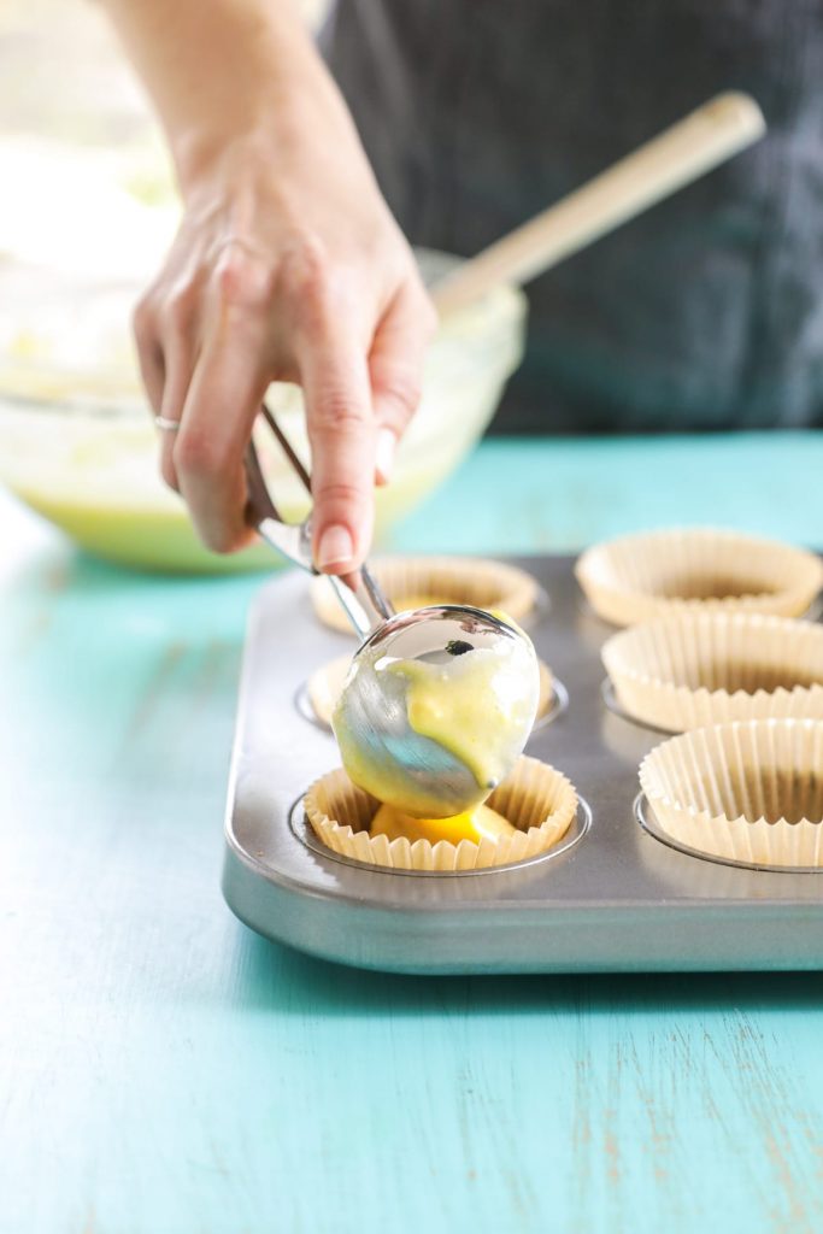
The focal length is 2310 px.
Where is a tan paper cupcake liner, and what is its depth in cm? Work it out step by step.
Location: (512, 800)
Opposite edges: (315, 829), (574, 815)
Apparent span = √((574 − 315)² + (829 − 815)²) = 259 px
Actual span ≈ 6.8 cm
Distance from the camera = focal length × actual span / apparent span = 2310 × 6.8 / 259 = 60.6 cm
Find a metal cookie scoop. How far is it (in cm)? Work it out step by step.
Location: (401, 644)
Opposite edges: (264, 406), (482, 794)
Apparent span = √((482 − 264)² + (794 − 406)²) = 445 px
Actual span ≈ 11.4 cm
Distance from the camera = focal length × actual span / apparent span = 2310 × 11.4 / 445 = 59.2 cm
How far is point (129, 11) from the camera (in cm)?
76.2
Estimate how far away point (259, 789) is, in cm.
62.8
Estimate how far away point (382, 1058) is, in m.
0.553
